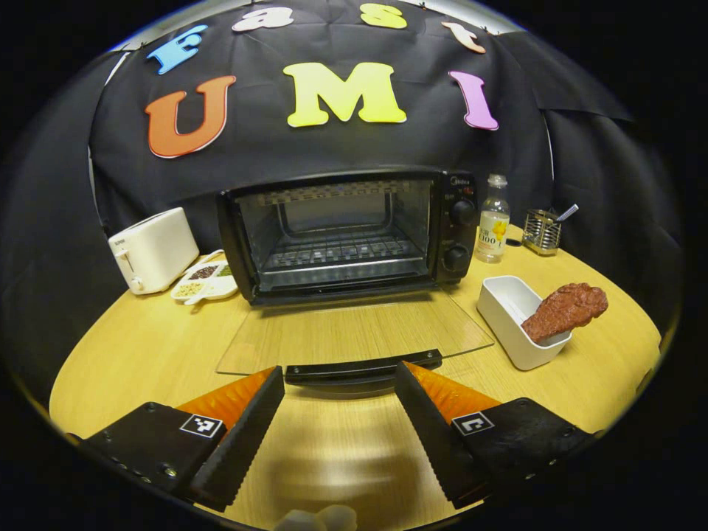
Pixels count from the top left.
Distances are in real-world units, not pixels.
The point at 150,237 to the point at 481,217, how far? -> The point at 150,237 and the point at 481,217 are 674 mm apart.
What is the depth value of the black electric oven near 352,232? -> From where the picture was taken, the black electric oven near 352,232 is about 498 mm away.
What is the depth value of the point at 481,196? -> From the lens, the point at 481,196 is about 727 mm away.
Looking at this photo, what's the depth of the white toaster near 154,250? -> The camera's distance to the white toaster near 154,250 comes out to 362 mm.
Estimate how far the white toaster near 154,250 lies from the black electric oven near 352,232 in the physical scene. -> The 3D distance between the black electric oven near 352,232 and the white toaster near 154,250 comes to 437 mm.
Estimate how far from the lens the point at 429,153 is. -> The estimated depth of the point at 429,153 from the camera is 635 mm.
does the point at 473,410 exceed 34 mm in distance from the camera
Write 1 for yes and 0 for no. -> 1
